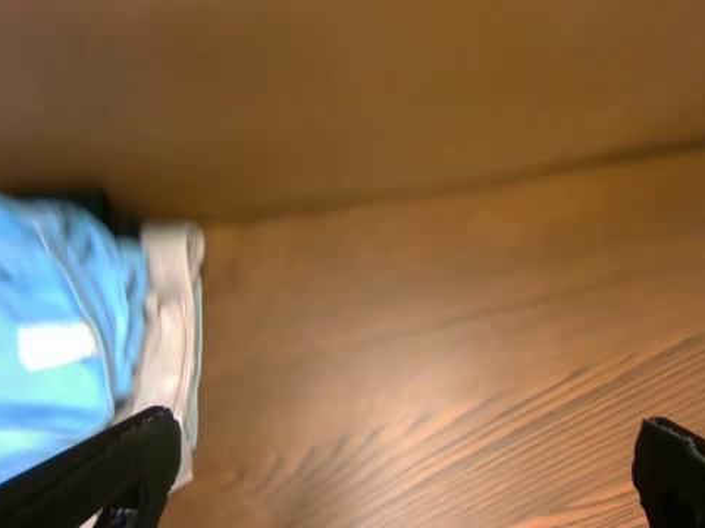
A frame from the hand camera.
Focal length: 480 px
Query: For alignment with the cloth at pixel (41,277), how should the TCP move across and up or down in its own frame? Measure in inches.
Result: left: 9.9 inches, then down: 3.1 inches
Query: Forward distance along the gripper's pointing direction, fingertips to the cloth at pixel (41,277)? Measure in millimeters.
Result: around 214 millimeters
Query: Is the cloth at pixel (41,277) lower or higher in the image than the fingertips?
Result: higher
